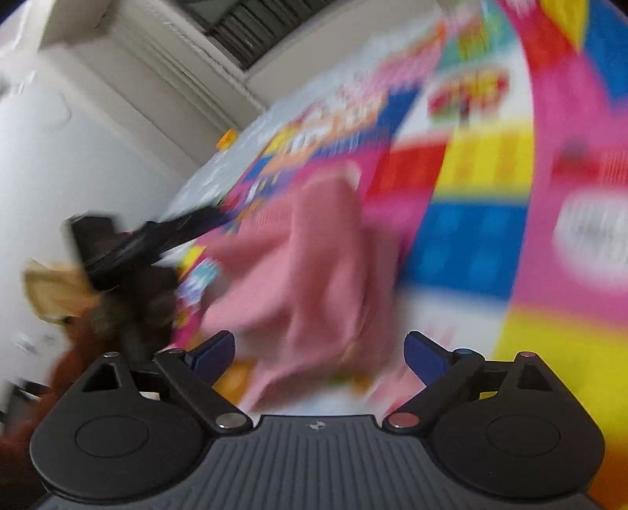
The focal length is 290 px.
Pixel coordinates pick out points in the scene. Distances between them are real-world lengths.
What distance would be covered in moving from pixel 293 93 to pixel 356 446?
1353 millimetres

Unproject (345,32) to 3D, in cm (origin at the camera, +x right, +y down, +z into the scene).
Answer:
(20.3, -162.9, 155.2)

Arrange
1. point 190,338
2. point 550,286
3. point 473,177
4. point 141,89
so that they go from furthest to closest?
point 141,89
point 190,338
point 473,177
point 550,286

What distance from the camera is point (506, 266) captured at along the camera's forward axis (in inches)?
6.34

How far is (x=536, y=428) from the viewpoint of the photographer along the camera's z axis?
41 millimetres

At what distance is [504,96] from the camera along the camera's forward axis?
0.24 m

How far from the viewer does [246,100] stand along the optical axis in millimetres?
2050

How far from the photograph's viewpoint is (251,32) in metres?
1.72

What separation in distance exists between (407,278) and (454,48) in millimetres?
490

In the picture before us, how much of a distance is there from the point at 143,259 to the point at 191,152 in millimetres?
2200

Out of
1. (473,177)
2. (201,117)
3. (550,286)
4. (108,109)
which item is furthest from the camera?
(201,117)

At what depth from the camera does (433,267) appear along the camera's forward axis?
203 millimetres

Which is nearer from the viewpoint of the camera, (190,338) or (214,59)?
(190,338)

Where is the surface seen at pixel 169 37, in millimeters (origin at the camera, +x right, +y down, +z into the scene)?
(-1177, -1831, 1564)

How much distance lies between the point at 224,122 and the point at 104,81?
1.16m

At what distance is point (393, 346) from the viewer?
184 mm

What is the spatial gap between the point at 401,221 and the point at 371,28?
204.8cm

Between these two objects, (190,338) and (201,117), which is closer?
(190,338)

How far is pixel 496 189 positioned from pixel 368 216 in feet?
0.43

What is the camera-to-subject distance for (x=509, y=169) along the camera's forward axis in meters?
0.19

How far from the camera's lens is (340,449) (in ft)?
0.15

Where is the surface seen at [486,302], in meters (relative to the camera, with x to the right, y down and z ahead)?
(0.106, 0.023, 0.160)

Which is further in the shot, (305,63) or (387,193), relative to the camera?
(305,63)
